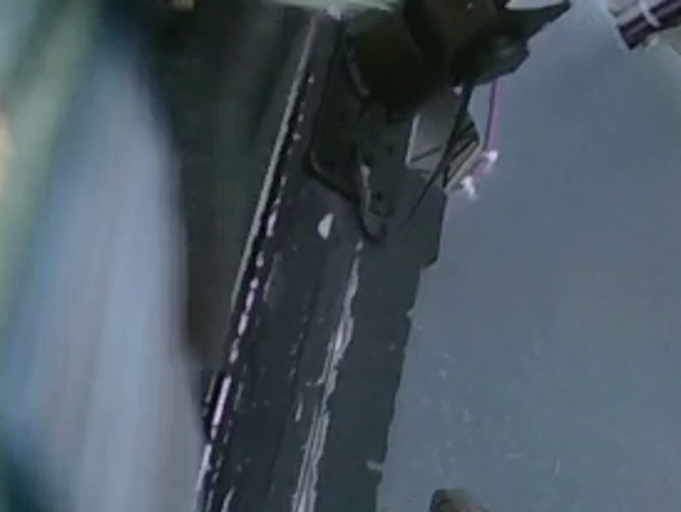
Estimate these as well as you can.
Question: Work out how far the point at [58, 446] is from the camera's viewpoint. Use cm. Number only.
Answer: 8.5

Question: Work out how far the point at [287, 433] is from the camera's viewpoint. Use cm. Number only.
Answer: 52.0

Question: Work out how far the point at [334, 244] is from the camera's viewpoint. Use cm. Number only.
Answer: 59.2

